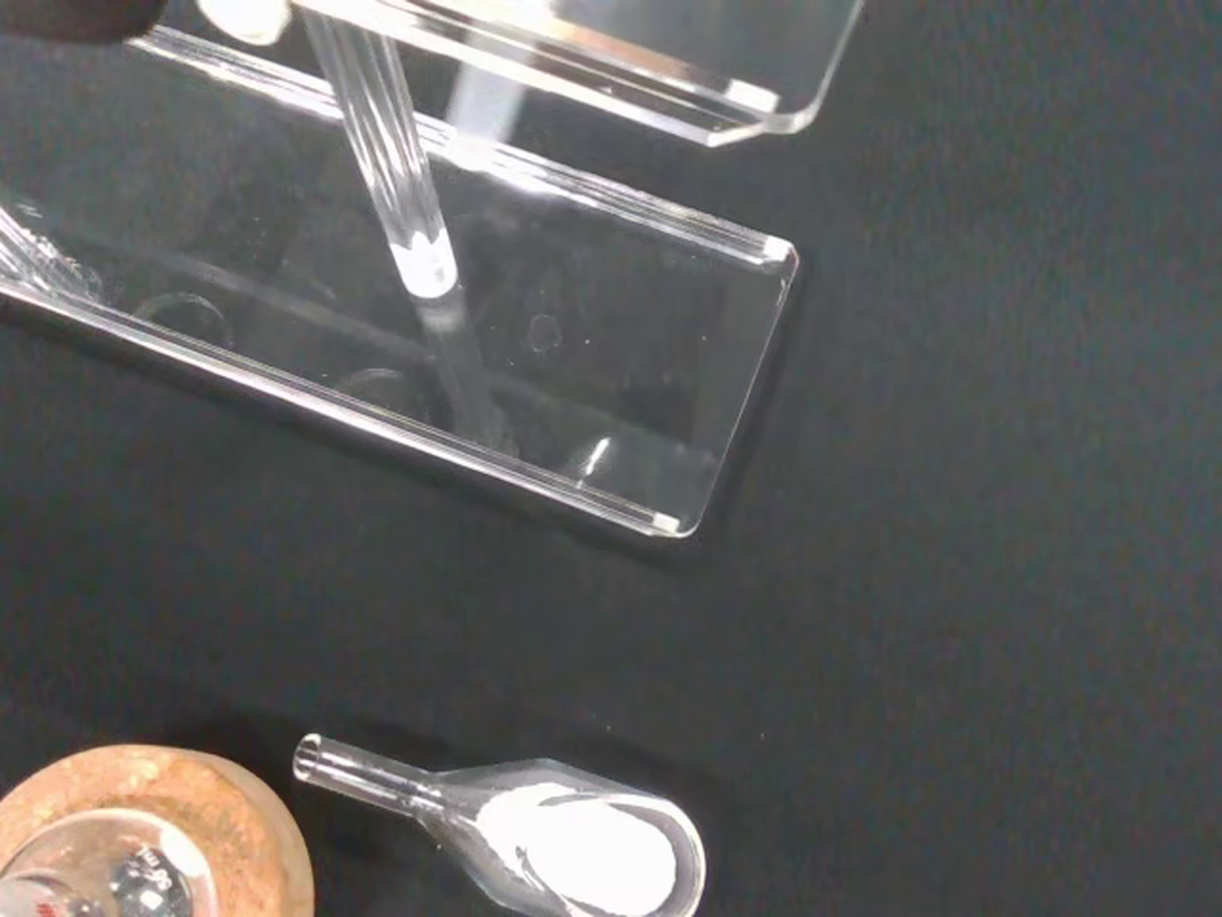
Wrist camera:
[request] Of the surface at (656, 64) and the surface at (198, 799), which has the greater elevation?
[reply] The surface at (656, 64) is higher.
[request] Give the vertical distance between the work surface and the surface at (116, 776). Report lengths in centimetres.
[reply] It's 2.8 centimeters up.
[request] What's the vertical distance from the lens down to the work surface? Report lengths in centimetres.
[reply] It's 31.7 centimeters up.
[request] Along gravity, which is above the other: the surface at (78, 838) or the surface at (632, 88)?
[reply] It's the surface at (632, 88).
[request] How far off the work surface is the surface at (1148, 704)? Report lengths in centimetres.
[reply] It's 0.0 centimeters up.
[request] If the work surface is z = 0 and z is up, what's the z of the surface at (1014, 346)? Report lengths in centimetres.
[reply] It's 0.0 centimeters up.
